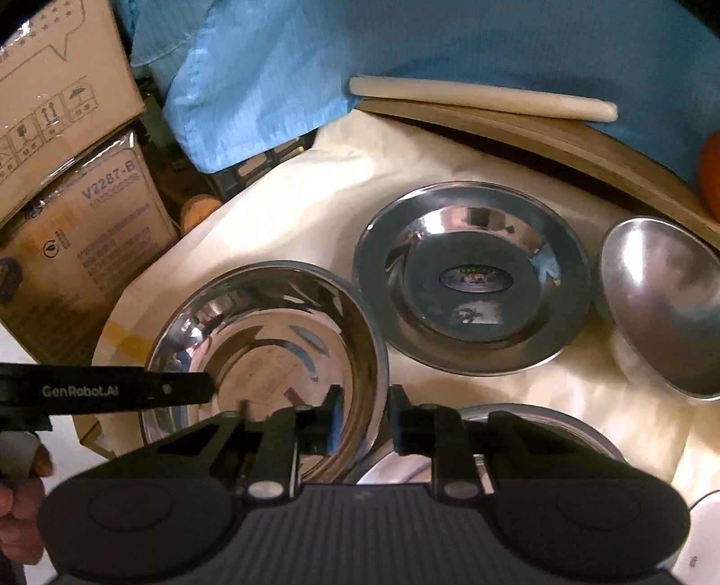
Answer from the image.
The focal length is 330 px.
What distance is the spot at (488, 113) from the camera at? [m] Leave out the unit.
0.221
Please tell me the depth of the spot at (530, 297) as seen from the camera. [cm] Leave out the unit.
20.0
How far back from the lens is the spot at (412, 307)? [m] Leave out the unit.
0.213
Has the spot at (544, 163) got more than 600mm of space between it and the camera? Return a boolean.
false
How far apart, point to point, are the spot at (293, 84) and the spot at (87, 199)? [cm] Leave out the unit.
20.8
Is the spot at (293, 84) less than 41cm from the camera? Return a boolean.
true
